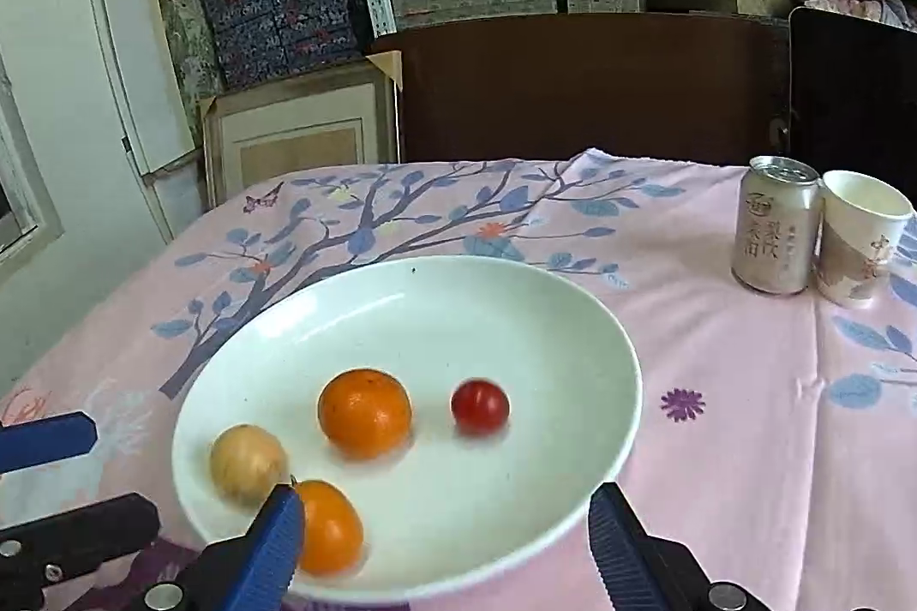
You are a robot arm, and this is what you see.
Coming at the small red tomato at pixel (476, 406) from the same side as the paper cup: is that the left or right in the camera image?
right
If the tan round fruit at pixel (248, 460) were in the middle of the frame, which direction, left or right, would the camera turn to put the paper cup there instead?
right
If a tape measure were stretched from the tan round fruit at pixel (248, 460) to the small red tomato at pixel (476, 406), which way would it unroll in the image, right or left?
right
